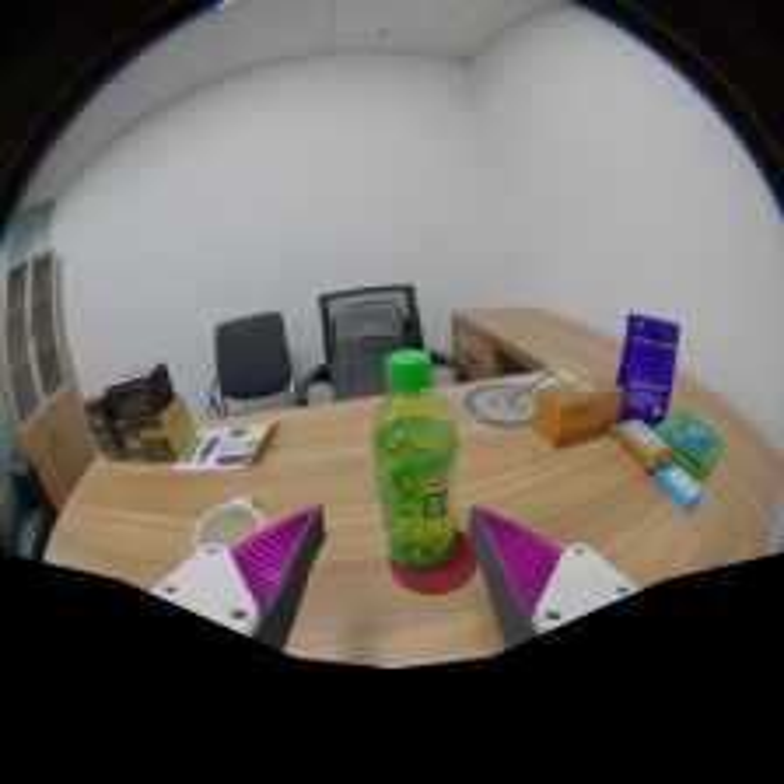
Q: The green bottle width? Measure in m.
A: 0.052m
Q: Which is more close to camera, the bottle stand black office chairs or the wooden box near (572,411)?
A: The wooden box
Q: Which is closer to where the photo was taken from, the green bottle or the purple box near (649,362)?
A: The green bottle
Q: What depth does the camera see the round dark red coaster at? Measure in m.
A: 0.244m
Q: how far away is the wooden table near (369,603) from the camera in this shot
Measure in m.
A: 0.225m
